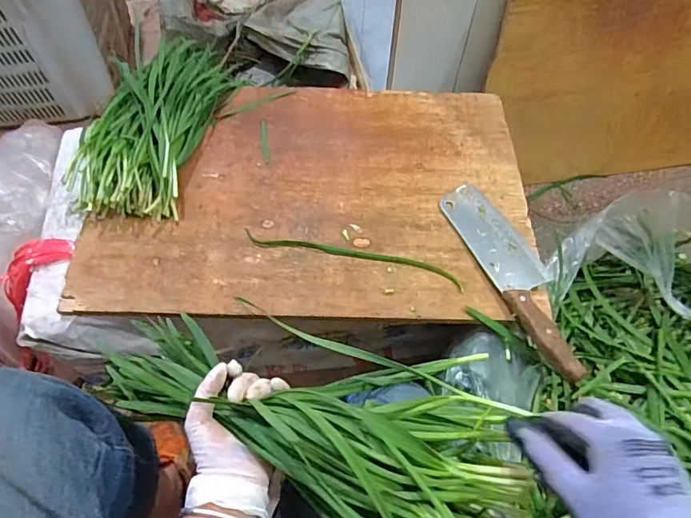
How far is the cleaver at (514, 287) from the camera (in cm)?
60.5
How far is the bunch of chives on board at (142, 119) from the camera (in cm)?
71.1
